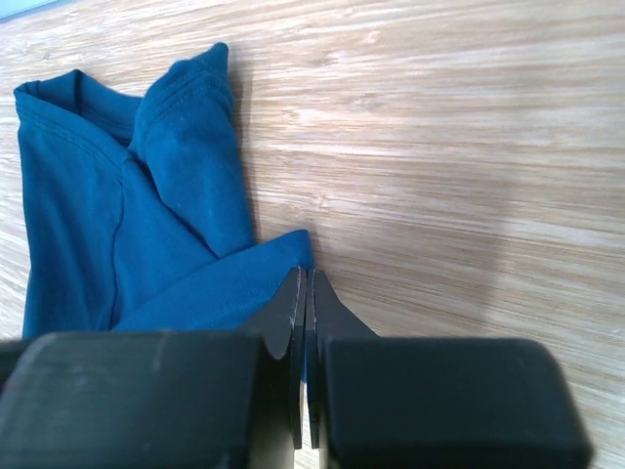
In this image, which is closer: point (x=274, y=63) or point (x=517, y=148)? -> point (x=517, y=148)
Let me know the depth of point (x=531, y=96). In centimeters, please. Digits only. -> 11.3
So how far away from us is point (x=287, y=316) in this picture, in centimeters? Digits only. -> 9.5
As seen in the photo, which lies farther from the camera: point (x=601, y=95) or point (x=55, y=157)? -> point (x=55, y=157)
